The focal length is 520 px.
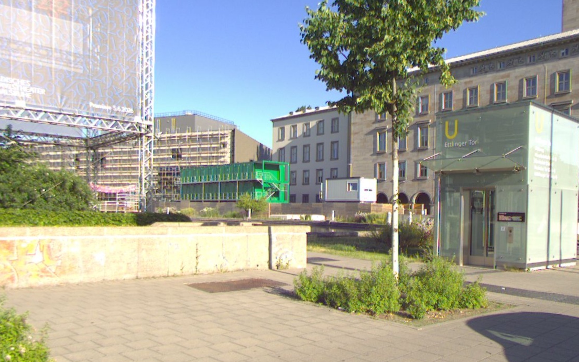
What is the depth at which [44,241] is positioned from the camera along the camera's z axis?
27.8ft

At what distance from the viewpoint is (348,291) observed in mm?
7372

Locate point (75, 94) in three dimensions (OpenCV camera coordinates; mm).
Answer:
(-6160, -2376, 15402)

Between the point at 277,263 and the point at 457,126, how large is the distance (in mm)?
6815

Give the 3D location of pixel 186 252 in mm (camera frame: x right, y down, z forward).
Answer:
(-1988, 1336, 10085)

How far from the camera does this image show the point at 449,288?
24.4 ft

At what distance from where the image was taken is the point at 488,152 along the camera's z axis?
46.0 feet

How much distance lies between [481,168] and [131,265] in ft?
31.3

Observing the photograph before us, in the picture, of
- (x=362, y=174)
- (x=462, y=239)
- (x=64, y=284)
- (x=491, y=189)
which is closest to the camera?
(x=64, y=284)

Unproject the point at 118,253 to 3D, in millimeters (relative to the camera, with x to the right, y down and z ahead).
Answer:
(-3022, 1245, 9199)

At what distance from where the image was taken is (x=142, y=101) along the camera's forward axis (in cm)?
1709

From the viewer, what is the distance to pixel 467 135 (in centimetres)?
1457

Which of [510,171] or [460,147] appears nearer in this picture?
[510,171]

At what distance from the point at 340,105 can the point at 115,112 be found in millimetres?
9649

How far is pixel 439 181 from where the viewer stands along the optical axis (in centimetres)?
1504

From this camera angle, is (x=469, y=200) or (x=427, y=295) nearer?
(x=427, y=295)

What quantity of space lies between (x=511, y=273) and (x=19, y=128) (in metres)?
17.0

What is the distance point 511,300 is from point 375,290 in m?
2.93

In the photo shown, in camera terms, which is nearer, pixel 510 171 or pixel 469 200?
pixel 510 171

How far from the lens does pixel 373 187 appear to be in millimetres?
63962

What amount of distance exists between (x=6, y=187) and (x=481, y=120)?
1319cm

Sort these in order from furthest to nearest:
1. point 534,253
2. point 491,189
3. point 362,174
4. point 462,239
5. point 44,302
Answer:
1. point 362,174
2. point 491,189
3. point 462,239
4. point 534,253
5. point 44,302

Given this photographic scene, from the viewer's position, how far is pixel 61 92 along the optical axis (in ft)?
49.6
